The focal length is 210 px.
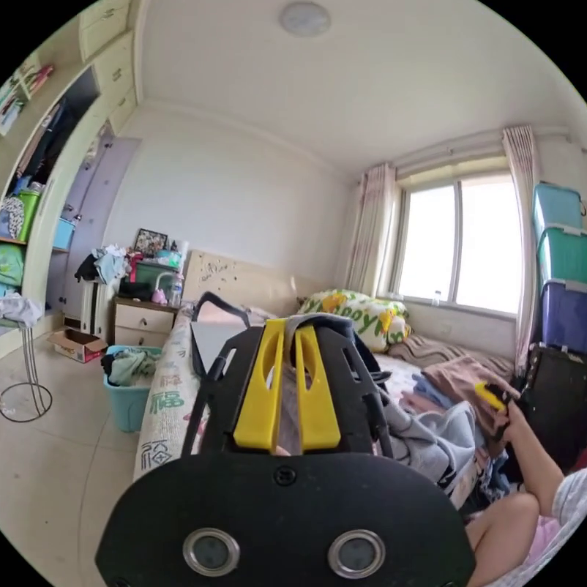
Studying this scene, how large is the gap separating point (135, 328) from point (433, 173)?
359.6cm

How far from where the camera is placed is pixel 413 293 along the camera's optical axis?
7.039ft

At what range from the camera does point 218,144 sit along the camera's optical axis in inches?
85.27

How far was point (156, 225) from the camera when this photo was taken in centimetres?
191.1

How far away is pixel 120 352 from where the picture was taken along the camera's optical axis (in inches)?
37.86

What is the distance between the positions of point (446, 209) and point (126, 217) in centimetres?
359.7

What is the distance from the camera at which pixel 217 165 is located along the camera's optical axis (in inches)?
86.00

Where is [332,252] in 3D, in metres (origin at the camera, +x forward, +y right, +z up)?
(2.965, 0.572, 0.610)

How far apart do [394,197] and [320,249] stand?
125.1 centimetres

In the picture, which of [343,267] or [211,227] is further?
[343,267]

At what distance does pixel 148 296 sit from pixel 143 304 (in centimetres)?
11.5

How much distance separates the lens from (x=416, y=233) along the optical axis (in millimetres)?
2243

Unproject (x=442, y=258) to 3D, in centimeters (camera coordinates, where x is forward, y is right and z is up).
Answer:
(191.3, 163.3, 41.7)

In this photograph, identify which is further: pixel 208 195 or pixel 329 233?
pixel 329 233

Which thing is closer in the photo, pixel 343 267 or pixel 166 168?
pixel 166 168

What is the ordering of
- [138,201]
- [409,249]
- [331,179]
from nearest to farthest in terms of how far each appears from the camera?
[138,201] → [409,249] → [331,179]

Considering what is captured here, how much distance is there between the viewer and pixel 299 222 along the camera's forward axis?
8.915 ft

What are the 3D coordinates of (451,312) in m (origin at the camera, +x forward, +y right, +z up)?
(1.553, 1.443, -0.143)

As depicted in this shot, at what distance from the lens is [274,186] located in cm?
253.4

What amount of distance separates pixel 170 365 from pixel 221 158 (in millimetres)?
2539

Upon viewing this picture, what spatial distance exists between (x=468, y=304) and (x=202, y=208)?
2.981 meters

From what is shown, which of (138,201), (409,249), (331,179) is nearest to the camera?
(138,201)

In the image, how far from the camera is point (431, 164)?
1.958 meters
